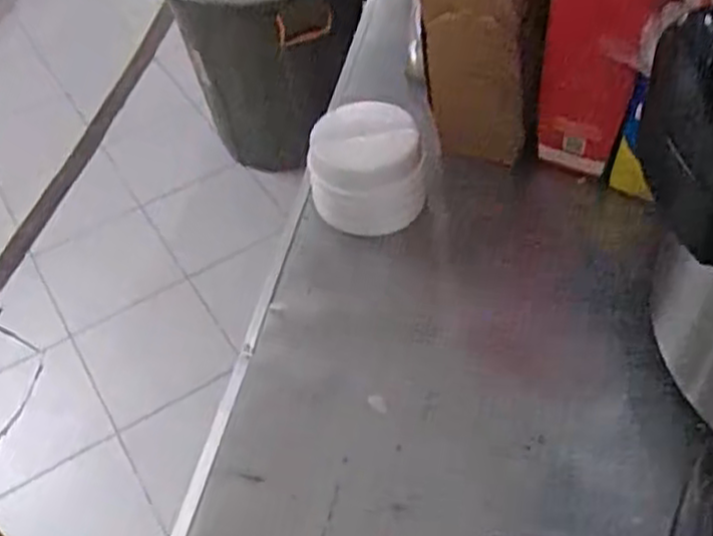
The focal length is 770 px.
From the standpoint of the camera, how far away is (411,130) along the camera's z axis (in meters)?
0.822

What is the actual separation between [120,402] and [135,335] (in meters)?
0.185

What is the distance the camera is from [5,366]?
169.2 centimetres

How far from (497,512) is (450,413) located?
0.098 metres

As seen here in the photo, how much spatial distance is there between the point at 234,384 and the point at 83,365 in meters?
0.387

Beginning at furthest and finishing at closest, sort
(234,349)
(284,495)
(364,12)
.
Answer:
(234,349)
(364,12)
(284,495)

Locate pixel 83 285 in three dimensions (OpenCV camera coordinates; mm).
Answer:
(-678, 44, 1910)

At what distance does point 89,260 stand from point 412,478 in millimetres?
1480

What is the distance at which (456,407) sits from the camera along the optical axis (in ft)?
2.351

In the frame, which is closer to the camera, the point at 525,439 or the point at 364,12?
the point at 525,439

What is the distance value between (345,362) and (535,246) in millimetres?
269

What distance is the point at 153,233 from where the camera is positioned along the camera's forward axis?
200.1 cm

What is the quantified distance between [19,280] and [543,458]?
1552 mm

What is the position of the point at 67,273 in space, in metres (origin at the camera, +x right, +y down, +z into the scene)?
(-0.724, 0.014, 1.923)

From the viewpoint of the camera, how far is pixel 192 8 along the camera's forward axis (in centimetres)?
175.9

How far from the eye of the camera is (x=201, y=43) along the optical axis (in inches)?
73.29

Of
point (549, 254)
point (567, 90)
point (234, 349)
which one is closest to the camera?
point (549, 254)

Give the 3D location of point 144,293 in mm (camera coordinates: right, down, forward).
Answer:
(-522, 63, 1896)

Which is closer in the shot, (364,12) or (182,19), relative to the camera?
(364,12)

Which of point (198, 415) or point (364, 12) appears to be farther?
point (198, 415)

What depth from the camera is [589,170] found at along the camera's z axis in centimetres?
90.0

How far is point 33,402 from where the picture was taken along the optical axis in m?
1.660

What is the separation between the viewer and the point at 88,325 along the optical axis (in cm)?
183.9
